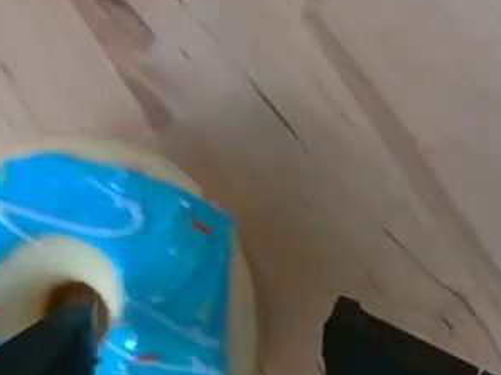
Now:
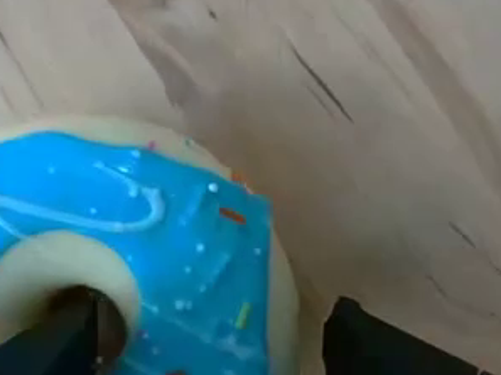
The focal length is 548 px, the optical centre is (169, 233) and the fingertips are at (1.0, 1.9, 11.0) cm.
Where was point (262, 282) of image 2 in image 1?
[224, 283]
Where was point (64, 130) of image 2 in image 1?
[64, 152]
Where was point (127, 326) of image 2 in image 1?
[110, 316]
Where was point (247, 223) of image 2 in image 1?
[213, 234]
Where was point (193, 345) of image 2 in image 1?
[164, 333]
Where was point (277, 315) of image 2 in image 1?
[236, 310]
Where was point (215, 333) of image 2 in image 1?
[183, 324]
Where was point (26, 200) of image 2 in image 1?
[32, 208]
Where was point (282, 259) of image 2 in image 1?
[242, 263]
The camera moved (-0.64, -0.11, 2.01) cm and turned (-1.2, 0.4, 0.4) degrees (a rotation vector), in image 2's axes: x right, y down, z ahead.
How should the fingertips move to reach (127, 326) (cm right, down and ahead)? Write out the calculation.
Same point in image 1: (110, 316)
Lens distortion: small
With the camera's turn undone = (110, 316) rotated by (1.2, -0.4, -0.4) degrees = (107, 305)
Shift in y = 305 - 326 = -21 px
Pixels from centre = 305 - 233 = 72 px
Depth = (focal length × move down - pixels from centre × move ahead) / shift = (548 × (-0.11) - 72 × 2.01) / (-21) = (-60.28 - 144.72) / (-21) = -205 / (-21) = 9.8 cm
Right of the camera = (x - centre x) × depth / focal length = (127 - 169) × 9.8 / 548 = -0.8 cm
Down from the camera = (y - centre y) × depth / focal length = (326 - 233) × 9.8 / 548 = 1.7 cm
From the fingertips = (right, down, depth) - fingertips = (-0.8, 1.7, 9.8) - (1.0, 1.9, 11.0) = (-1.8, -0.2, -1.2) cm
Would the fingertips close on that exact spot? yes
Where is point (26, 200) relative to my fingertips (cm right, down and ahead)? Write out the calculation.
Same point in image 1: (32, 208)
Lens distortion: small
With the camera's turn undone = (32, 208) rotated by (1.2, -0.4, -0.4) degrees = (28, 197)
Shift in y = 197 - 200 = -3 px, too small to triangulate
Estimated depth ≈ 9.0 cm
Right of the camera = (x - centre x) × depth / focal length = (26 - 169) × 9.0 / 548 = -2.3 cm
Down from the camera = (y - centre y) × depth / focal length = (200 - 233) × 9.0 / 548 = -0.5 cm
From the fingertips = (right, down, depth) - fingertips = (-2.3, -0.5, 9.0) - (1.0, 1.9, 11.0) = (-3.3, -2.4, -2.0) cm
Would the fingertips close on that exact spot? no
